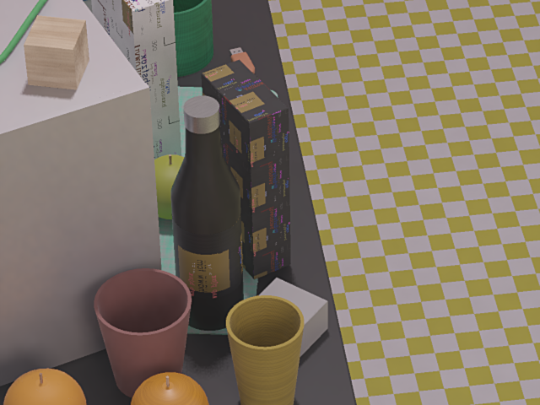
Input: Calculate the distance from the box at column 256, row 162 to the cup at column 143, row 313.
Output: 0.16 m
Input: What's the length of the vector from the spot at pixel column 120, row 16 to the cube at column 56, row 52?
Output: 0.29 m
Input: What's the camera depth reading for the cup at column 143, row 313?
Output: 1.88 m
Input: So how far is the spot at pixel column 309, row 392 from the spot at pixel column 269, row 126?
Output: 0.23 m
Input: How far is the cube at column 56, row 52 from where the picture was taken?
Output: 1.73 m
